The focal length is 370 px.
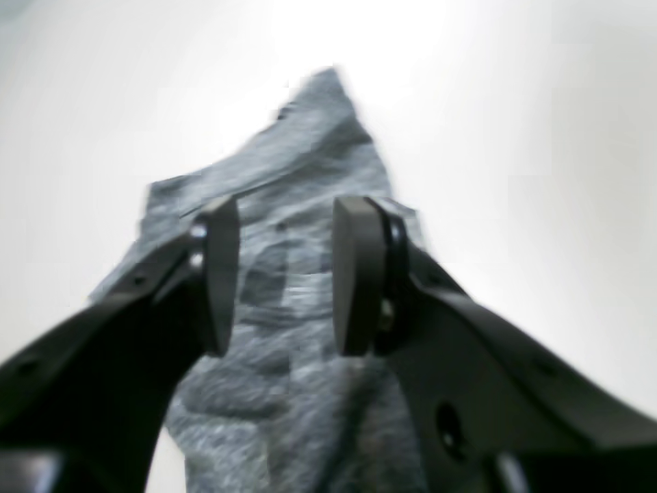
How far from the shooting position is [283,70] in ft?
0.669

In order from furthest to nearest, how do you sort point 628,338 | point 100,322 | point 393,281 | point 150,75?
1. point 150,75
2. point 628,338
3. point 393,281
4. point 100,322

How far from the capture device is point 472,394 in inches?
2.65

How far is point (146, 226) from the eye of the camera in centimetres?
21.6

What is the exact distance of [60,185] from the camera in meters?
0.242

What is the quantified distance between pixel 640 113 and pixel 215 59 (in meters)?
0.209

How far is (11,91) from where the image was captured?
0.872 feet

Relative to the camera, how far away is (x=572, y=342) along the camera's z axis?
0.505 ft

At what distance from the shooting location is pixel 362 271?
8.7 cm

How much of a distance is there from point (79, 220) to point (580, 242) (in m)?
0.279

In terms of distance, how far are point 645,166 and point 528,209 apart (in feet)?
0.142

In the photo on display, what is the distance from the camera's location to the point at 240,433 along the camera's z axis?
0.176 meters

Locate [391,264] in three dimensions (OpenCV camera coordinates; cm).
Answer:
(1.4, 0.4, 8.8)

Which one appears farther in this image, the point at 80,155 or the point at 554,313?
the point at 80,155

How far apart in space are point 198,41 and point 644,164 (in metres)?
0.233

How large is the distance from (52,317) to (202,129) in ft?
0.528

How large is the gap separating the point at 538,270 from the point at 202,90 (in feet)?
0.657

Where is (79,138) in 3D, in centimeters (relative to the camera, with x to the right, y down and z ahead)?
(-17.2, -7.4, 24.2)

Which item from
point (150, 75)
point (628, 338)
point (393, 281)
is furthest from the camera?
point (150, 75)

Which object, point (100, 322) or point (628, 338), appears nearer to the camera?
point (100, 322)

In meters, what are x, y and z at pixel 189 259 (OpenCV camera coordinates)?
(-0.033, 0.003, 0.087)

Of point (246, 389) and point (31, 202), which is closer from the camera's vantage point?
point (246, 389)

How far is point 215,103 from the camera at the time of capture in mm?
214
